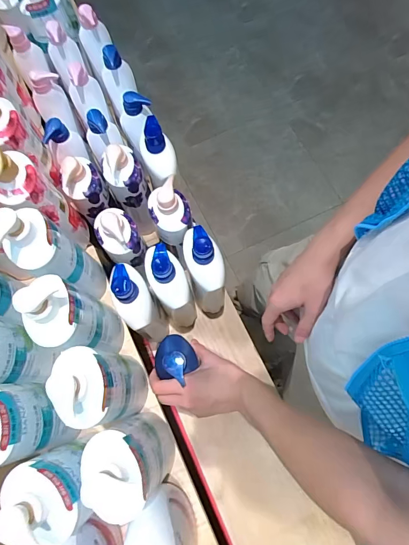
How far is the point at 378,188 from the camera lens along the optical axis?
42.0 centimetres

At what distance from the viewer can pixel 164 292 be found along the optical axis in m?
0.571

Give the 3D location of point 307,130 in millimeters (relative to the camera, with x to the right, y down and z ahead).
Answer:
(522, -724, 1794)

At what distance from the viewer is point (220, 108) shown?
5.963 ft

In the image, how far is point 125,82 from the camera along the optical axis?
2.497 ft

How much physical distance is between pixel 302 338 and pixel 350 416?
0.393 ft

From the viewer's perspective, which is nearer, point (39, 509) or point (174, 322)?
point (39, 509)

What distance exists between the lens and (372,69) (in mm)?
1905

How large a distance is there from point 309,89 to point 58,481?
2.025 metres

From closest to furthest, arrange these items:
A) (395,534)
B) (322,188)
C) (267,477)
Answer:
(395,534)
(267,477)
(322,188)

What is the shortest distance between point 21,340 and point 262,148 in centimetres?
155.3

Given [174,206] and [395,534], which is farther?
[174,206]

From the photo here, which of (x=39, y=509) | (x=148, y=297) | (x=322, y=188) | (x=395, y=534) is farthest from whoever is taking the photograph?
(x=322, y=188)

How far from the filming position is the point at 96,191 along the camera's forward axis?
0.640 meters

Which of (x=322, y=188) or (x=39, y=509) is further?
(x=322, y=188)

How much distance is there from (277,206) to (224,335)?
3.638ft

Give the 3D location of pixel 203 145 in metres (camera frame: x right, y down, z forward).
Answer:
(-0.004, -0.629, 1.751)

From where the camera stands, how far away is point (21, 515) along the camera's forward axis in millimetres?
337

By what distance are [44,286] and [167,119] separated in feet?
5.222

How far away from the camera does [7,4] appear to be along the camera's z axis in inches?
31.44

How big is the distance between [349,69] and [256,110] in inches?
23.21

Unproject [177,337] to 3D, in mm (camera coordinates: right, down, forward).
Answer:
(-44, 107, 577)

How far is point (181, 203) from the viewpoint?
1.963ft
